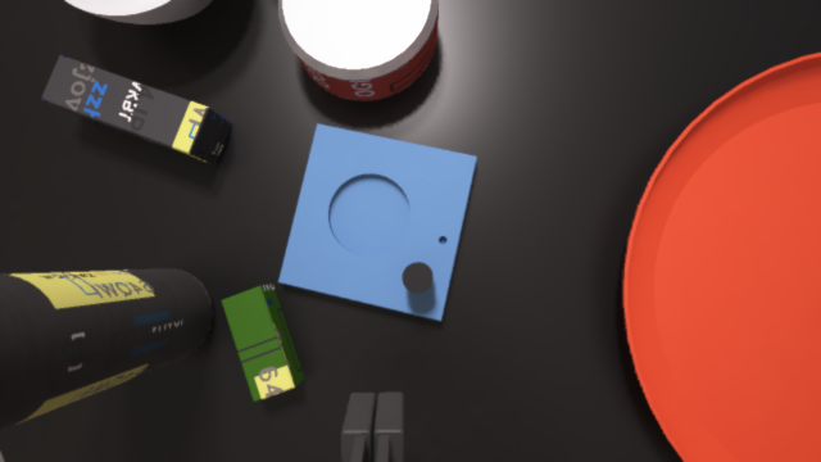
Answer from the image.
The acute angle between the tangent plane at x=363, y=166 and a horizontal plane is 1°.
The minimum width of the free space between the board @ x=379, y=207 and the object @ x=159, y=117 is 53 mm.
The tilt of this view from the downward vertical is 5°.
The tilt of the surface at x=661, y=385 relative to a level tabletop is 25°.
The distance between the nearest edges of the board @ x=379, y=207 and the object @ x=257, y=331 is 6 mm.
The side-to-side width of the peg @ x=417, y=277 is 16 mm.
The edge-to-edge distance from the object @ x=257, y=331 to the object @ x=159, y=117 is 79 mm.
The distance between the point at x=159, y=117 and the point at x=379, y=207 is 127 mm.
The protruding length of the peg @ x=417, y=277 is 20 mm.
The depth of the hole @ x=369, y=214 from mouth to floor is 4 mm.
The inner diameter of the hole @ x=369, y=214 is 47 mm.
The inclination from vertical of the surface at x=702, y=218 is 90°.
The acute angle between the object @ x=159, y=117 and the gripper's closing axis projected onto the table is 21°.
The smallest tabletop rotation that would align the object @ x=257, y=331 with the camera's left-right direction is 70°.
